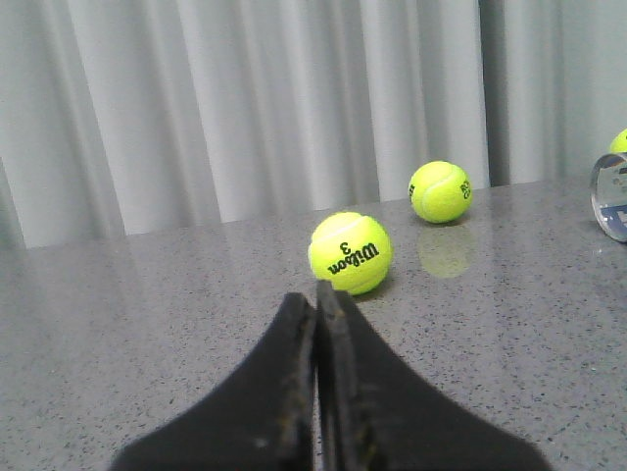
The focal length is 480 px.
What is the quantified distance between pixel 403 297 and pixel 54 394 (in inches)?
10.06

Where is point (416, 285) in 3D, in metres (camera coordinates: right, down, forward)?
(0.084, 0.058, 0.395)

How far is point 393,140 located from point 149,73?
33.8 centimetres

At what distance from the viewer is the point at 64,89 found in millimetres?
661

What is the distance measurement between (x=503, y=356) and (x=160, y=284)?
1.112ft

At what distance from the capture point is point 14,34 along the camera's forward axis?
0.633m

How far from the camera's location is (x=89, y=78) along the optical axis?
0.621 m

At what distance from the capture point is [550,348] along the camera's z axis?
0.941ft

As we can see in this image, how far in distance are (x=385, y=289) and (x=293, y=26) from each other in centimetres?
37.1

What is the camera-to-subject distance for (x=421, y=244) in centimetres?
48.2

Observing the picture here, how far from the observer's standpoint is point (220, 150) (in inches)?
25.78

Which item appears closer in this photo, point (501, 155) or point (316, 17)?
point (316, 17)

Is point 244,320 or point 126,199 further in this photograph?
point 126,199

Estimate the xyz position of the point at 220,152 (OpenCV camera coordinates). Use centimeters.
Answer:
(-12.7, -8.3, 65.5)

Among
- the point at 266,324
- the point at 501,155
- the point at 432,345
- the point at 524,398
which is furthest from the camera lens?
the point at 501,155

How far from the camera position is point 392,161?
2.135ft

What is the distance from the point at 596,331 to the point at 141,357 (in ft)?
1.004

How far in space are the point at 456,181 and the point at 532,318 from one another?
21.4cm

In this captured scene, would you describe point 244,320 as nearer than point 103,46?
Yes

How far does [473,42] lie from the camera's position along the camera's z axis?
600mm

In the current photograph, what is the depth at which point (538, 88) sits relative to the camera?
618mm

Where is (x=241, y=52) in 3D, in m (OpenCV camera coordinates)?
(-0.096, -0.213, 0.639)

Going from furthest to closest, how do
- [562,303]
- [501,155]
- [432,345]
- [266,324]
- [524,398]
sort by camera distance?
[501,155] → [266,324] → [562,303] → [432,345] → [524,398]
